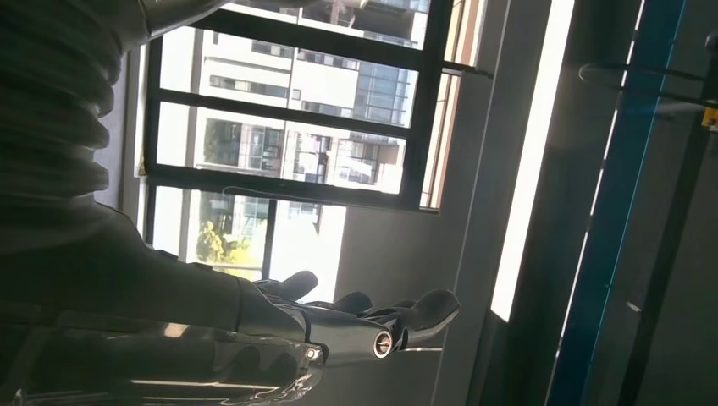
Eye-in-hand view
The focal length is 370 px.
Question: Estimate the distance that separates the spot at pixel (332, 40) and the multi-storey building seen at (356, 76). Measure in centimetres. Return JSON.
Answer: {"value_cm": 32.3}

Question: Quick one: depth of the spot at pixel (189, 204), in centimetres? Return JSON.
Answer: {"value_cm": 298.3}

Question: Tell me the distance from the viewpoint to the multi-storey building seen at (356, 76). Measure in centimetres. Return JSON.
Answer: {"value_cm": 289.8}

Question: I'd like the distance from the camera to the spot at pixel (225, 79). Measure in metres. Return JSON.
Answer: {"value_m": 2.817}

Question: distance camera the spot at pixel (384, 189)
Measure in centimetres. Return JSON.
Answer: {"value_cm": 305.1}

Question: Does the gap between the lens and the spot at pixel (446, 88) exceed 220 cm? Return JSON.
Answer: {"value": true}

